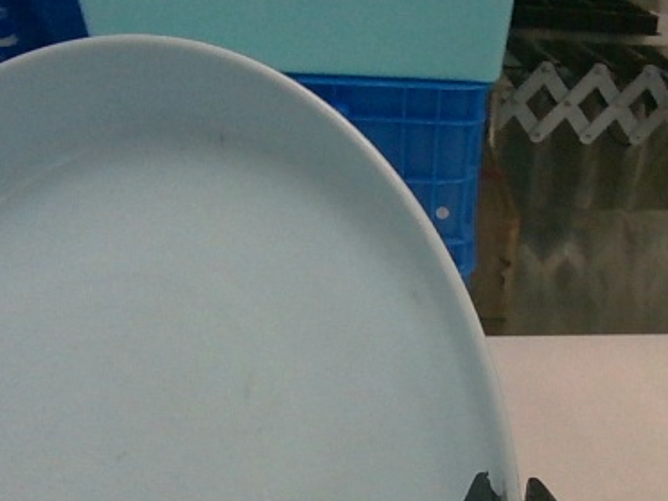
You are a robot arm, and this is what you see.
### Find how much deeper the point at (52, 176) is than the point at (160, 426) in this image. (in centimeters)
2.6

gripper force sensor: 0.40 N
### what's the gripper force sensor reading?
The gripper force sensor reads 0.40 N.

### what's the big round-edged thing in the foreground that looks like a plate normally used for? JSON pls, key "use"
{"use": "serving or holding food"}

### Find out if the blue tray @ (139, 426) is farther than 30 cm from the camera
No.

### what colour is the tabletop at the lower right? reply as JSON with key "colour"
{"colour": "pinkish white"}

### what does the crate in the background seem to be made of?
It looks like it's made of moulded plastic.

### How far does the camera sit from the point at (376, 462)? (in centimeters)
11.3

